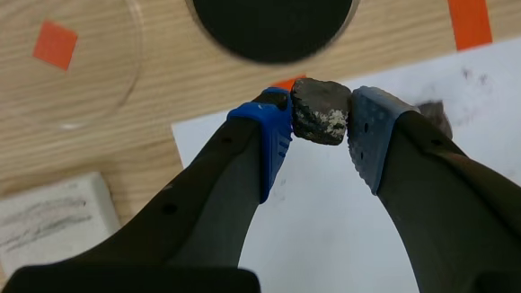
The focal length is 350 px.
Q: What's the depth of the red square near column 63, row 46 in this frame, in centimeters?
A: Approximately 18.6 cm.
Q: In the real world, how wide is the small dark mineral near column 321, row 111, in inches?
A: Just about 0.8 in.
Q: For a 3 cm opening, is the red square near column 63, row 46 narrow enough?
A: yes
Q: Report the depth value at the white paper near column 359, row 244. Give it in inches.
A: It's 7.9 in away.
